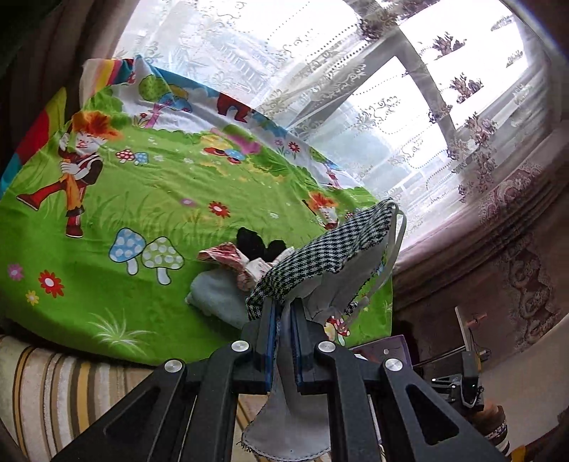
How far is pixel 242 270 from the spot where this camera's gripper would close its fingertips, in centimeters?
14.6

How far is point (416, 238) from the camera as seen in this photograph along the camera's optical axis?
1196 millimetres

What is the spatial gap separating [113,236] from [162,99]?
42.8 cm

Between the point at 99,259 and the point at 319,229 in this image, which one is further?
the point at 319,229

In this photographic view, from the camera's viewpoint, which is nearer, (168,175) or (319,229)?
(168,175)

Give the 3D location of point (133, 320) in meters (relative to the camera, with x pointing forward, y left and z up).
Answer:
(0.193, 0.163, -0.084)

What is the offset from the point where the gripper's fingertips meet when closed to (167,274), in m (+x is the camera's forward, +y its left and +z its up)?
(0.119, 0.143, -0.002)

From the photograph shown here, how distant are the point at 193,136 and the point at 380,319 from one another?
2.101 feet

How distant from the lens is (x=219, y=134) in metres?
0.500

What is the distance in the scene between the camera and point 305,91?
539mm

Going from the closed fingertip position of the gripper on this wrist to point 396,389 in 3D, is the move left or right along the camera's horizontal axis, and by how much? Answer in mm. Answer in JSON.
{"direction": "right", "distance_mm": 38}

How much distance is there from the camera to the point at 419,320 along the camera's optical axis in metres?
1.641

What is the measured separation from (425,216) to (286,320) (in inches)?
53.22

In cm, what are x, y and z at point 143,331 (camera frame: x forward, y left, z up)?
(19.5, 15.2, -9.5)

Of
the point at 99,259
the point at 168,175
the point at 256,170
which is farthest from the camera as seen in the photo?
the point at 256,170

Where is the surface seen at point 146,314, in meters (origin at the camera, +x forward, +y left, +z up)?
(0.208, 0.152, -0.078)

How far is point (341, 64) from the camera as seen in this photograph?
447 millimetres

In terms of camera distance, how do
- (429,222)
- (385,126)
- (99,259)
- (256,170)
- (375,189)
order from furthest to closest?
(429,222), (375,189), (385,126), (256,170), (99,259)

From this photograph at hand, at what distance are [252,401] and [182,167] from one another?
38.8 centimetres

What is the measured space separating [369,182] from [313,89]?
500mm

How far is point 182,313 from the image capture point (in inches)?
9.36

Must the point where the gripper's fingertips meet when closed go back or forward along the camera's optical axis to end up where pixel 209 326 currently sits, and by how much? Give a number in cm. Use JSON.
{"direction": "forward", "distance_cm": 12.0}

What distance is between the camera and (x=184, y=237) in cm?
29.3

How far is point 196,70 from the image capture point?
1.405ft

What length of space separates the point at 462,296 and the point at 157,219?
2078 millimetres

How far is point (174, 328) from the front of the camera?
0.724 feet

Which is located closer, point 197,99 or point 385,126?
point 197,99
